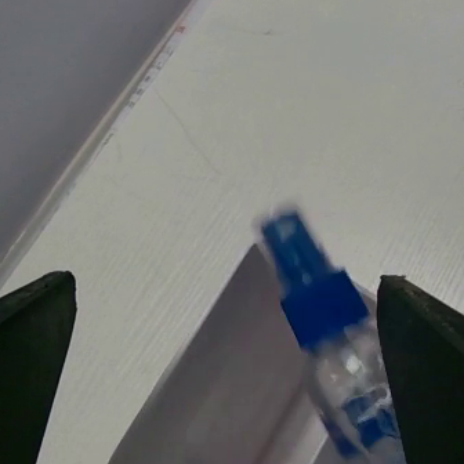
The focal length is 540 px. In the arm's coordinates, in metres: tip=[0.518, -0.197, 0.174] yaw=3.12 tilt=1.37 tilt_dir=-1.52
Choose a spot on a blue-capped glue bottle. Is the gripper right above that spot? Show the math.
Blue-capped glue bottle: pixel (325, 307)
Going straight down, the gripper lands at: (326, 391)
Offset right in the picture ≈ 0.024 m
Offset up in the picture ≈ -0.001 m
Picture right, in the arm's axes = (cos(yaw), sin(yaw)) = (cos(3.12), sin(3.12)) = (-1.000, 0.022)
Picture up, in the arm's axes = (-sin(yaw), cos(yaw)) = (-0.022, -1.000)
Move = offset right × picture right + offset up × picture up = 0.024 × (-1.000, 0.022) + (-0.001) × (-0.022, -1.000) = (-0.024, 0.002) m
Target = tip + move = (0.518, -0.197) + (-0.024, 0.002) = (0.494, -0.195) m
Distance to move = √((-0.024)² + 0.002²) = 0.024 m
Lined up (within 0.02 m)? 0.024 ≥ 0.02, so no
